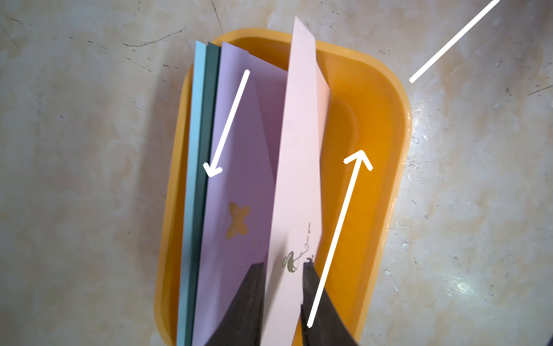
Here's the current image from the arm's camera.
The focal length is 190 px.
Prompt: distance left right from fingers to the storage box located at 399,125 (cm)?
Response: right by 9.0 cm

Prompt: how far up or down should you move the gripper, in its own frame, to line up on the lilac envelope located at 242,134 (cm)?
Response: up by 4.5 cm

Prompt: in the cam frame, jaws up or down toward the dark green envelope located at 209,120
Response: up

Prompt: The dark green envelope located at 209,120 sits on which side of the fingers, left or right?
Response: left

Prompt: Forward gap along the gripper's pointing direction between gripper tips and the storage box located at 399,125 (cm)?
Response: approx. 7.7 cm

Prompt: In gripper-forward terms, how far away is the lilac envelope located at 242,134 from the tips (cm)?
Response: approx. 6.7 cm

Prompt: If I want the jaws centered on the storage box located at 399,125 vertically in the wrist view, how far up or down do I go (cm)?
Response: up by 4.8 cm

